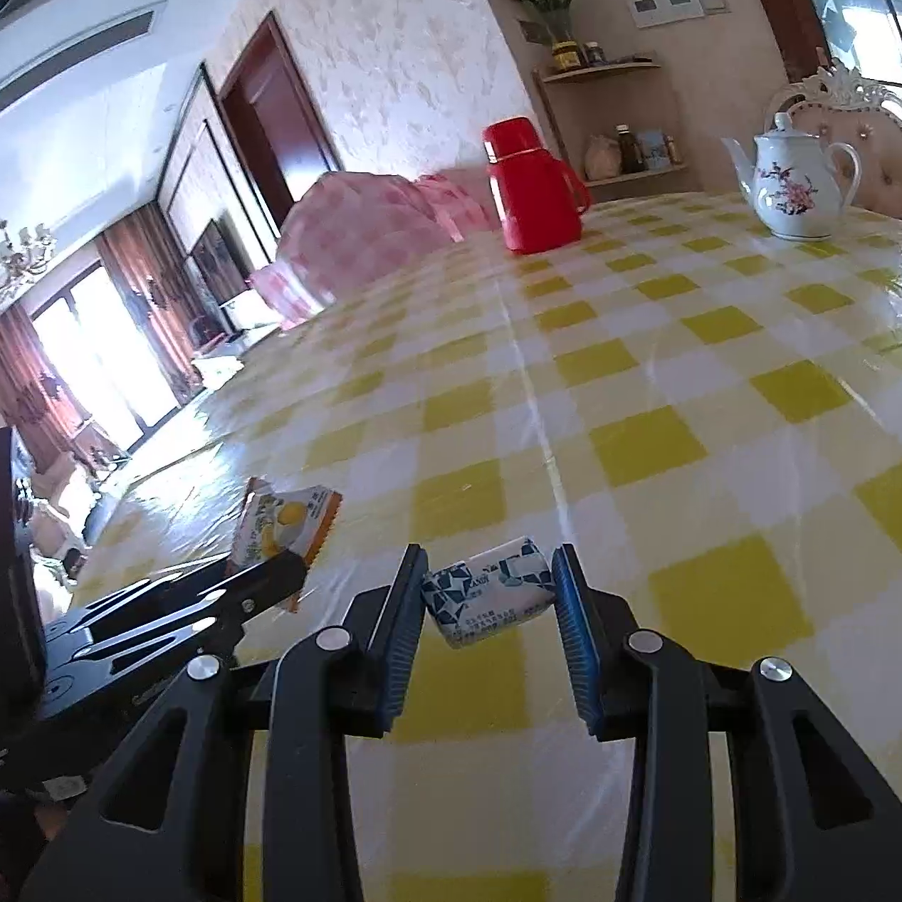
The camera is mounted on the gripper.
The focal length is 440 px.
- Find the true width of the blue-and-white candy packet.
- 21 mm
- What would a ruler say the blue-and-white candy packet is, lengthwise?
Options: 51 mm | 33 mm | 21 mm | 14 mm
- 33 mm
- Camera-to-blue-and-white candy packet range?
Options: 490 mm | 108 mm | 230 mm | 1047 mm
- 108 mm
